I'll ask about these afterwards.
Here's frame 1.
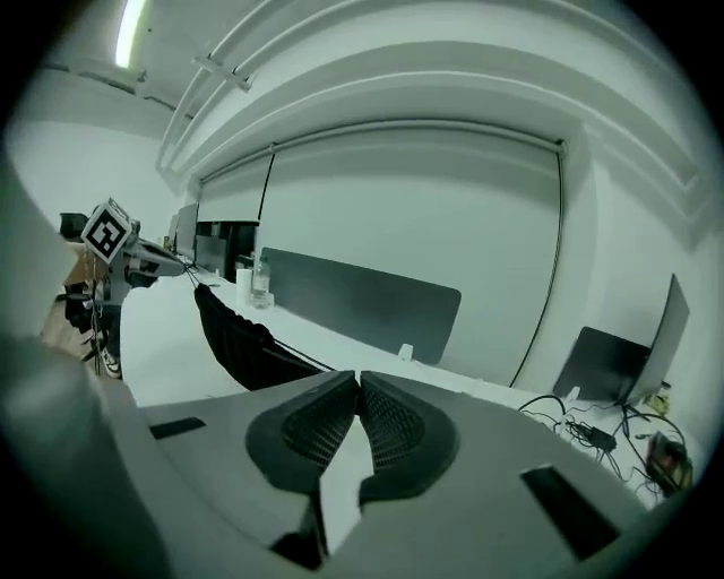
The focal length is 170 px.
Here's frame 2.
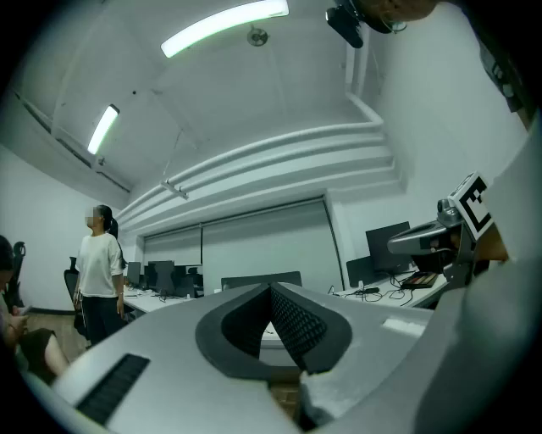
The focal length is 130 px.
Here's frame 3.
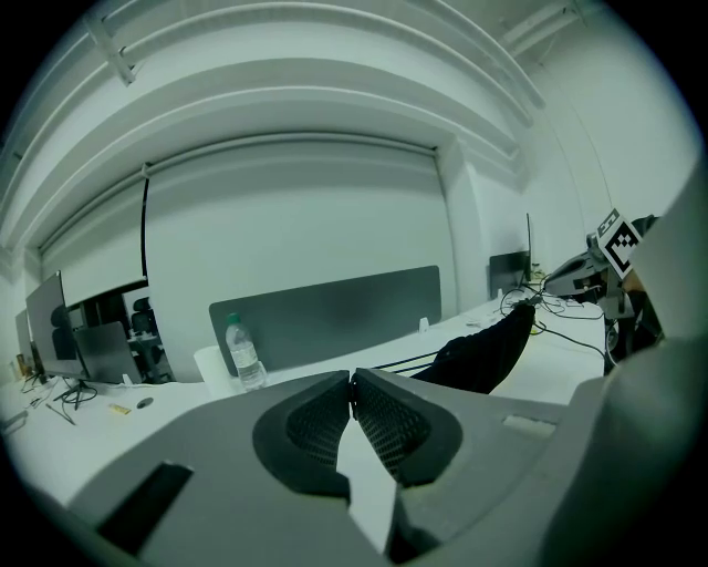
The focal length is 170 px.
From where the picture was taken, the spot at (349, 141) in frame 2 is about 101 centimeters away.
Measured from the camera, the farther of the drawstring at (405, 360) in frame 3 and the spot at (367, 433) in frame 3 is the drawstring at (405, 360) in frame 3.
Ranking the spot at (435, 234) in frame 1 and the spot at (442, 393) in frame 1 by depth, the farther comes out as the spot at (435, 234) in frame 1.
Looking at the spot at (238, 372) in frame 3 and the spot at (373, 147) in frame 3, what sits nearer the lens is the spot at (238, 372) in frame 3.
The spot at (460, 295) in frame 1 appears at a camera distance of 43 centimeters.
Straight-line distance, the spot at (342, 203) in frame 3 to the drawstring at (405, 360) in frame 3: 72 centimeters.
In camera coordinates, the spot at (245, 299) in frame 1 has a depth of 65 centimeters.
